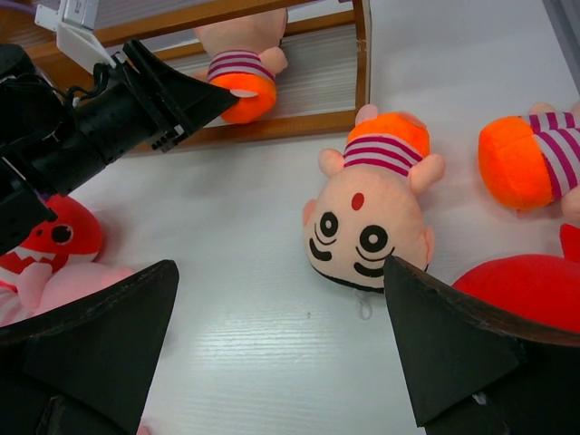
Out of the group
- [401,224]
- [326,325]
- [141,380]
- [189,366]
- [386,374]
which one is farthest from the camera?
[189,366]

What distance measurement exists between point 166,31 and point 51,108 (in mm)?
150

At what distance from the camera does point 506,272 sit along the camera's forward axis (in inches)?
10.68

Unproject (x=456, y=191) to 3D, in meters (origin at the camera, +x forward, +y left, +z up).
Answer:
(0.360, -0.166, 0.029)

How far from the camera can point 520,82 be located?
38.3 cm

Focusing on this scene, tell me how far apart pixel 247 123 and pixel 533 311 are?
1.164ft

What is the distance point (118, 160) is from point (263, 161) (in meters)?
0.24

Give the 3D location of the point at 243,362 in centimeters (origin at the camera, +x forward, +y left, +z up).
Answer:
(36.0, 4.9, -14.3)

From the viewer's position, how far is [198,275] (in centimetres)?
41.6

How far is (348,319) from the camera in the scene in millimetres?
344

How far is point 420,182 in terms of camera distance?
314 mm

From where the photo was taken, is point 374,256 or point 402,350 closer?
point 402,350

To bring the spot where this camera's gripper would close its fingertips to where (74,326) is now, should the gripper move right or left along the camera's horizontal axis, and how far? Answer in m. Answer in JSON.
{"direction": "left", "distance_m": 0.044}

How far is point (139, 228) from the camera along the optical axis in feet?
1.55

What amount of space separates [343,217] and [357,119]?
12.4 cm

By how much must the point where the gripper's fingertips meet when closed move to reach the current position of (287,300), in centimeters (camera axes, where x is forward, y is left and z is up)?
(22.1, -0.1, -6.4)

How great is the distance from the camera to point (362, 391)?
317mm

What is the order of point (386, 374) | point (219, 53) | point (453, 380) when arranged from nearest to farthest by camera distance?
point (453, 380) < point (386, 374) < point (219, 53)

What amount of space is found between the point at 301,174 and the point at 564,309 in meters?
0.28

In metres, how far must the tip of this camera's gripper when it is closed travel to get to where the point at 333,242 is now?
0.15

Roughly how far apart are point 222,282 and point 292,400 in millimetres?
144

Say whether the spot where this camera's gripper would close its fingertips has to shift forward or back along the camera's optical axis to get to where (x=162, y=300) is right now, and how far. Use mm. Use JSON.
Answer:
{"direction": "back", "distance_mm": 18}

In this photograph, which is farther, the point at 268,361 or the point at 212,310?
the point at 212,310

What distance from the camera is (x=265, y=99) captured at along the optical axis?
40.0 centimetres

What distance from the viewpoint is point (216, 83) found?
392mm

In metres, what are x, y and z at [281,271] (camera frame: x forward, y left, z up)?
(0.385, 0.011, -0.055)

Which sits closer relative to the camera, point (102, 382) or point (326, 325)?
point (102, 382)
